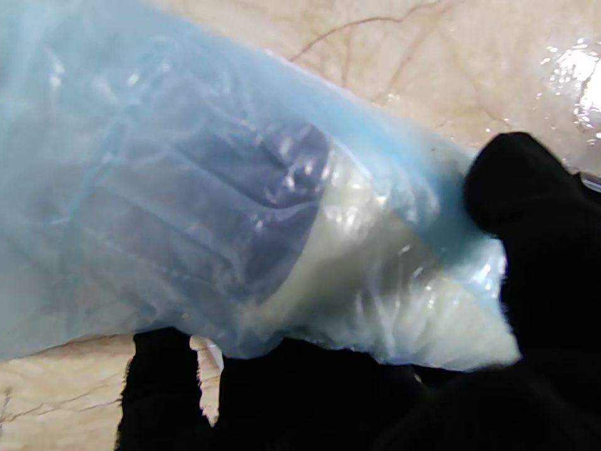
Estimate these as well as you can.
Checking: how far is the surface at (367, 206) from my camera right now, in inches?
3.9 inches.

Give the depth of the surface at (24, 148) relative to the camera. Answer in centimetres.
8.8 centimetres.

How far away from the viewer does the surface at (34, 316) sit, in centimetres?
12.0 centimetres.

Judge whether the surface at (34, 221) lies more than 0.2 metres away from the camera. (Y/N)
N.

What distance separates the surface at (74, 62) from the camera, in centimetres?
8.3 centimetres.

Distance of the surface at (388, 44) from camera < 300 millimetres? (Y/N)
Y.

